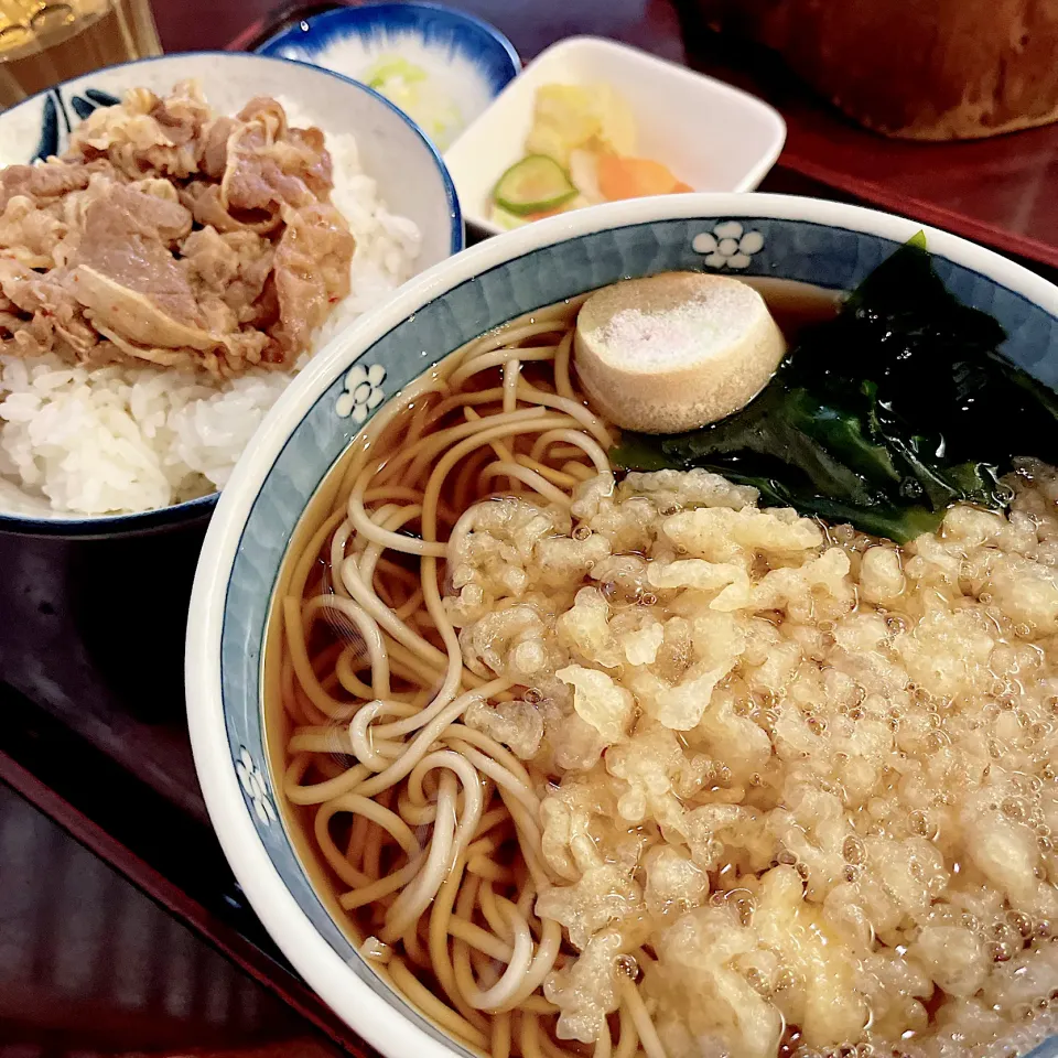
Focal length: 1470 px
Depth of the small white dish from the viewer in cm? Just the number.
47.7
Depth of the spot at 75,857 from the viewer in cm? Just the number.
34.8
Depth of the spot at 560,710 from the viewer in cm? Just the number.
31.7
Depth of the spot at 906,749 from the viewer in cm? Just the number.
30.5
Depth of the spot at 209,651 from the viewer in cm? Just the number.
29.2
